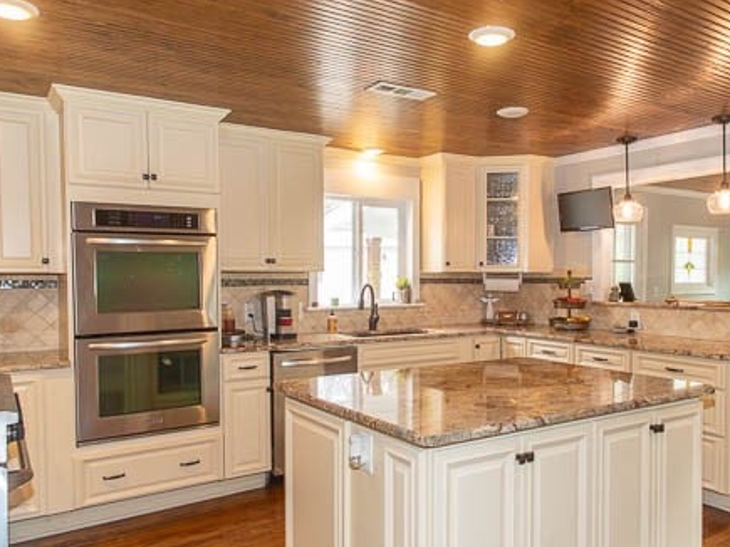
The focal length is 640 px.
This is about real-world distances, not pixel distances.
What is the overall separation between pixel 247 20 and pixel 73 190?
61.9 inches

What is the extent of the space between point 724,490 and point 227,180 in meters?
3.59

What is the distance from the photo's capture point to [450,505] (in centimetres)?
189

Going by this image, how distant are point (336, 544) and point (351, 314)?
3.04 m

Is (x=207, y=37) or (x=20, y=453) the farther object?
(x=207, y=37)

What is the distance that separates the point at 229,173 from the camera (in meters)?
4.33

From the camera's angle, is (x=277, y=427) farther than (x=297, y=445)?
Yes

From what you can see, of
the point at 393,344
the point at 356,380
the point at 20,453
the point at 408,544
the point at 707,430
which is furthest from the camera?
the point at 393,344

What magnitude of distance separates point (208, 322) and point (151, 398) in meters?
0.54

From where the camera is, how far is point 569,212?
530 cm

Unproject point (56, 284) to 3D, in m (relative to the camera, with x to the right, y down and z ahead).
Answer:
(-1.88, 0.07, 4.06)

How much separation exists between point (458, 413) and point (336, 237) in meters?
3.42

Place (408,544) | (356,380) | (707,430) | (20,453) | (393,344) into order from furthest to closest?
1. (393,344)
2. (707,430)
3. (356,380)
4. (20,453)
5. (408,544)

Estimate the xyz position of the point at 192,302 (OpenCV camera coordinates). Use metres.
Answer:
(-1.02, 0.18, 3.91)

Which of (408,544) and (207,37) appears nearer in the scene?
(408,544)

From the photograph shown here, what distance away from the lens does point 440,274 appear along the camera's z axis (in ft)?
18.5

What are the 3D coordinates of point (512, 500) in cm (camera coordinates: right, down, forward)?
(47, 73, 200)

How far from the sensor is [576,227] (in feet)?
17.2

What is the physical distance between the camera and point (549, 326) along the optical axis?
536 centimetres

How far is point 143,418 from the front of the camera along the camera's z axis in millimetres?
3754

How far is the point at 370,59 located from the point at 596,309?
3.07 m

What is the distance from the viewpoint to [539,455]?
207cm

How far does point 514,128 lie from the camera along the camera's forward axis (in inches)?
175
